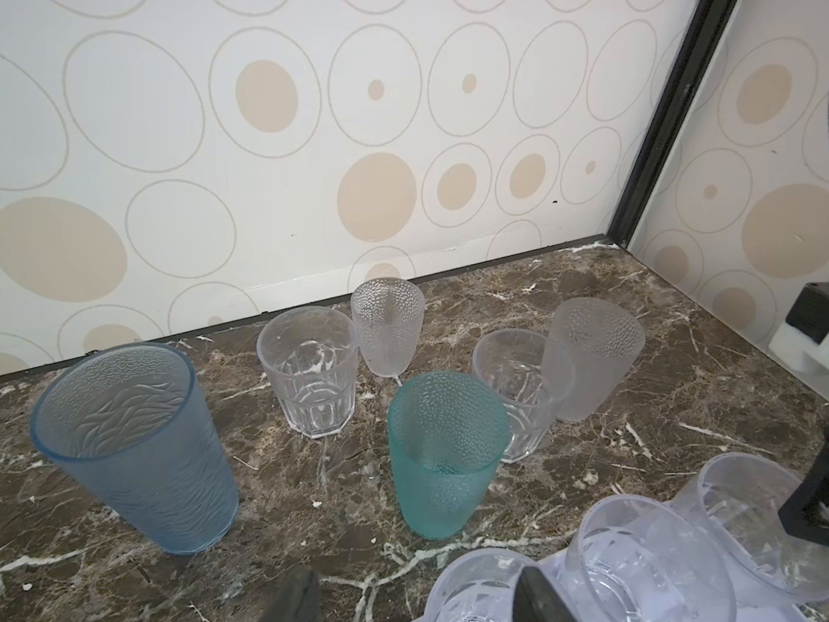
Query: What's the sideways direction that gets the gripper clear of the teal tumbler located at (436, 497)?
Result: left
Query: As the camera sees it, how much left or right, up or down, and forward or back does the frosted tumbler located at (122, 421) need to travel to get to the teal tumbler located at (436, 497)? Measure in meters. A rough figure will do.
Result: right: 0.21m, down: 0.04m and back: 0.01m
